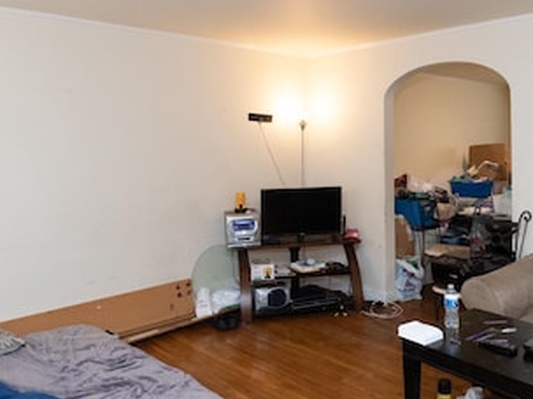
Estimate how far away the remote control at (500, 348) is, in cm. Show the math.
Edges: (479, 341), (517, 352)
Physical size across the view ~ 17.4 cm
Apparent size = sqrt((517 - 479)**2 + (352 - 341)**2) = 40 px
Focal length ~ 510 px
Distance = focal length * physical size / apparent size = 510 * 17.4 / 40 = 221.8 cm
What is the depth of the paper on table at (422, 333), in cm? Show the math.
Edges: (398, 326), (442, 340)
Physical size across the view ~ 21.4 cm
Apparent size = sqrt((442 - 398)**2 + (340 - 326)**2) = 46 px
Distance = focal length * physical size / apparent size = 510 * 21.4 / 46 = 237.3 cm
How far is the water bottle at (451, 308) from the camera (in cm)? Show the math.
Edges: (452, 282), (451, 341)
Physical size across the view ~ 27.6 cm
Apparent size = sqrt((452 - 451)**2 + (341 - 282)**2) = 59 px
Distance = focal length * physical size / apparent size = 510 * 27.6 / 59 = 238.6 cm
